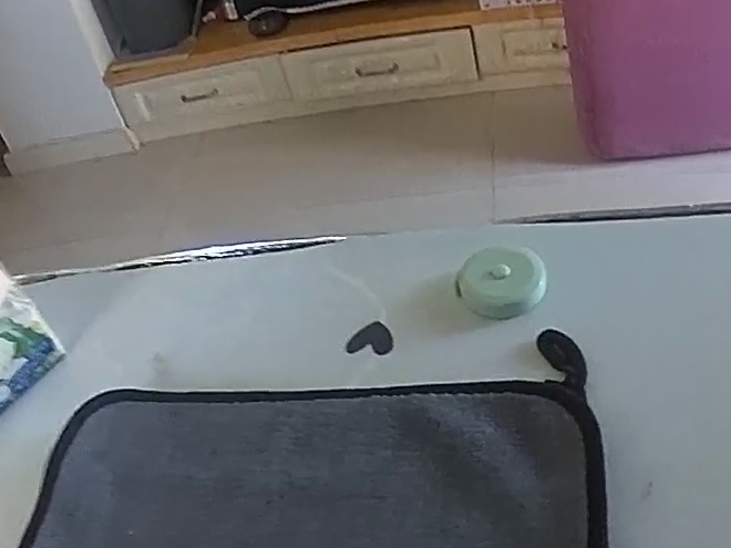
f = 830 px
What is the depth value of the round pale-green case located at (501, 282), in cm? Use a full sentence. The distance from the camera to the round pale-green case located at (501, 282) is 47.2 centimetres.
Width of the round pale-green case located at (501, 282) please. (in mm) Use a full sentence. From the image, the width of the round pale-green case located at (501, 282) is estimated at 53 millimetres.
